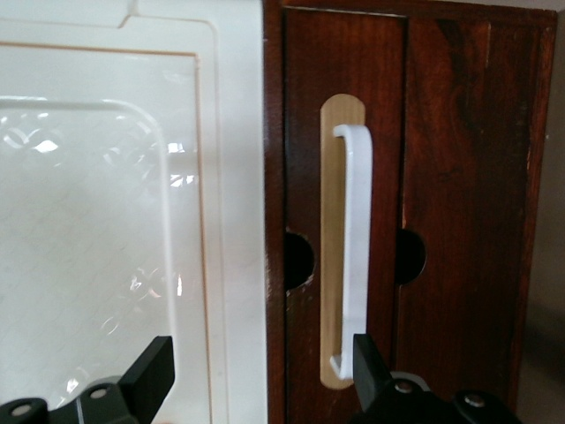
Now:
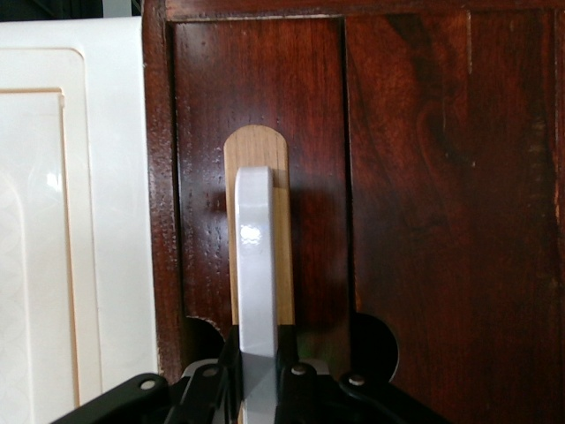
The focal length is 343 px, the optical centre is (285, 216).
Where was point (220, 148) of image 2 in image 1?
[317, 110]
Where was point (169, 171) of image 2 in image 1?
[280, 124]
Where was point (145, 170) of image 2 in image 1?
[261, 123]
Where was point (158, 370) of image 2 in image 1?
[265, 270]
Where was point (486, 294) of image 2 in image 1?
[482, 218]
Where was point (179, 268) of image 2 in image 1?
[284, 197]
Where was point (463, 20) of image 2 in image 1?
[485, 29]
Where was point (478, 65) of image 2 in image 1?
[492, 62]
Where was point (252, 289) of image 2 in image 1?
[356, 206]
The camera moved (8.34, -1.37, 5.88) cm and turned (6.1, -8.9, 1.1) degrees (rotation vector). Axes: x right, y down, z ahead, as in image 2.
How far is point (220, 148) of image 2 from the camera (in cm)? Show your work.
Same point in image 1: (317, 110)
Lens distortion: small
Without the rotation = (317, 110) rotated by (-6.1, 8.9, -1.1) degrees = (369, 146)
Disparity in x = 369 - 220 = 149 px
Pixels from centre = 369 - 285 = 84 px
Depth = (focal length * move right - pixels from centre * move ahead) / disparity = (343 * 8.34 - 84 * 5.88) / 149 = (2860.62 - 493.92) / 149 = 2366.7 / 149 = 15.9 cm
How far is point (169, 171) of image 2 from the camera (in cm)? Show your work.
Same point in image 1: (280, 124)
Lens distortion: small
Without the rotation = (280, 124) rotated by (-6.1, 8.9, -1.1) degrees = (332, 161)
Disparity in x = 332 - 169 = 163 px
Pixels from centre = 332 - 285 = 47 px
Depth = (focal length * move right - pixels from centre * move ahead) / disparity = (343 * 8.34 - 47 * 5.88) / 163 = (2860.62 - 276.36) / 163 = 2584.26 / 163 = 15.9 cm
